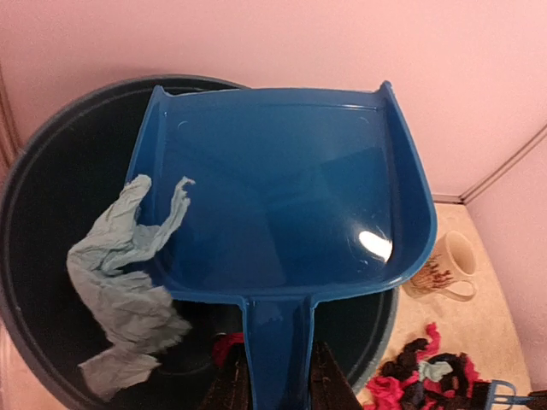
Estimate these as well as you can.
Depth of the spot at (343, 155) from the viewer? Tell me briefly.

The camera is 13.1 cm from the spot at (343, 155).

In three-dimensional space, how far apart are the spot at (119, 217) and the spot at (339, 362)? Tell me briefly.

roughly 13.5 cm

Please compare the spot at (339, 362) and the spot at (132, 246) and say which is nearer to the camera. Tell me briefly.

The closer one is the spot at (132, 246).

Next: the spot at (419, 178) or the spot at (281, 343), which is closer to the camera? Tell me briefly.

That would be the spot at (281, 343).

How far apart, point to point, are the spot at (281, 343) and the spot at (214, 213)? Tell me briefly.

roughly 6.2 cm

